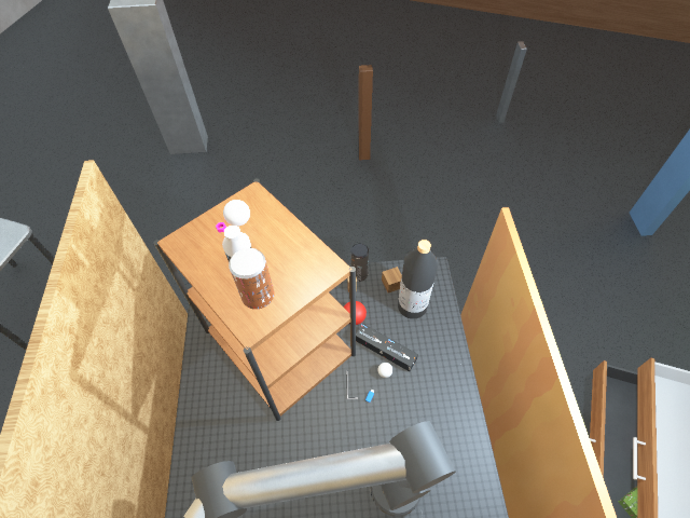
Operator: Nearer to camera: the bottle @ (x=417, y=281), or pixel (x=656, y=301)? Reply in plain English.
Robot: Of the two, the bottle @ (x=417, y=281) and pixel (x=656, y=301), the one nearest the camera is the bottle @ (x=417, y=281).
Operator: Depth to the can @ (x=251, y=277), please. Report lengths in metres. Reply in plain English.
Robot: The estimated depth of the can @ (x=251, y=277) from the camera is 0.86 metres.
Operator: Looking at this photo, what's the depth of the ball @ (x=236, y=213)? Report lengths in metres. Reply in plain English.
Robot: The distance between the lens and the ball @ (x=236, y=213) is 1.03 metres.
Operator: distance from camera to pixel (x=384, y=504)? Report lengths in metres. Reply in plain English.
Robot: Pixel (x=384, y=504) sits 1.12 metres from the camera.
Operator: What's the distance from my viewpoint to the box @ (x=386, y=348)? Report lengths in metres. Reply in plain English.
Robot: The depth of the box @ (x=386, y=348) is 1.34 metres.
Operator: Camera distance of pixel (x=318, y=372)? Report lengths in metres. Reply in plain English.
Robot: The picture puts pixel (x=318, y=372) at a depth of 1.32 metres.
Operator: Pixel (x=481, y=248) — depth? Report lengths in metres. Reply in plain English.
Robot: Pixel (x=481, y=248) sits 2.65 metres from the camera.
